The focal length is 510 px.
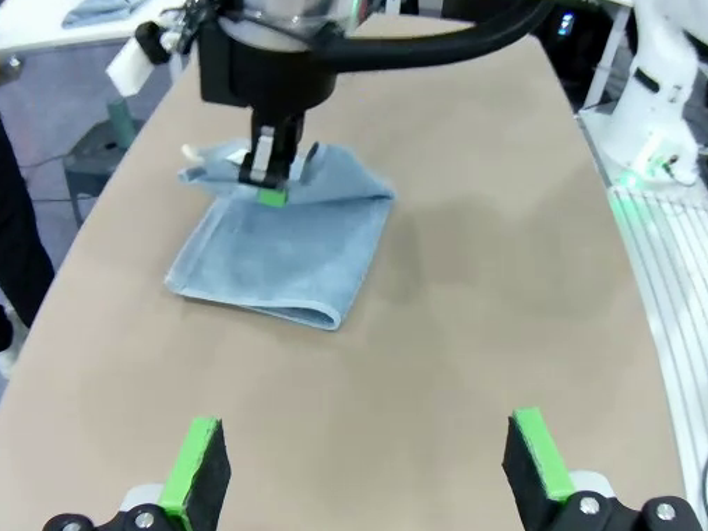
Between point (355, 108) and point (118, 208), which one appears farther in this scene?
point (355, 108)

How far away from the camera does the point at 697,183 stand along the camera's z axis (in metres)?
0.828

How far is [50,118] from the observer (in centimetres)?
218.8

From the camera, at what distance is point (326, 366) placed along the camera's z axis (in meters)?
0.407

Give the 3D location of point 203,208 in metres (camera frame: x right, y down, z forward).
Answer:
(-0.161, -0.061, 0.523)

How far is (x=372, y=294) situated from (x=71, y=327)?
282 mm

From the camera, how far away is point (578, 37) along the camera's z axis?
7.013ft

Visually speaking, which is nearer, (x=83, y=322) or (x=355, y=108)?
(x=83, y=322)

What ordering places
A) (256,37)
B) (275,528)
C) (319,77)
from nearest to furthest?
(256,37), (319,77), (275,528)

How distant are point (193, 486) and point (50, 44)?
3.660ft

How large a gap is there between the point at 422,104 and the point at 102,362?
0.515 m

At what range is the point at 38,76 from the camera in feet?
8.150

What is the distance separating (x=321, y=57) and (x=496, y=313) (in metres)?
0.286

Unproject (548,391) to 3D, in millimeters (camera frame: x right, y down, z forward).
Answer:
(164, 106, 397)

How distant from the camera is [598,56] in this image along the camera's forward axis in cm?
218.6

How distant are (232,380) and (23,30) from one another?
3.568 feet

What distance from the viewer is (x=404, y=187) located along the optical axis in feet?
1.818

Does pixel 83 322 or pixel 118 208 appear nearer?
pixel 83 322

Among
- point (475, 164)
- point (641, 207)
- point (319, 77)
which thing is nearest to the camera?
point (319, 77)

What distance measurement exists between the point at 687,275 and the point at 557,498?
0.761 metres

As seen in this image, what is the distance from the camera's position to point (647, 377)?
0.406 metres

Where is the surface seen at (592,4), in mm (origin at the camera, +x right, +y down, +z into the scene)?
(1107, -1236, 1983)

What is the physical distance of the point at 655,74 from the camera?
700 millimetres
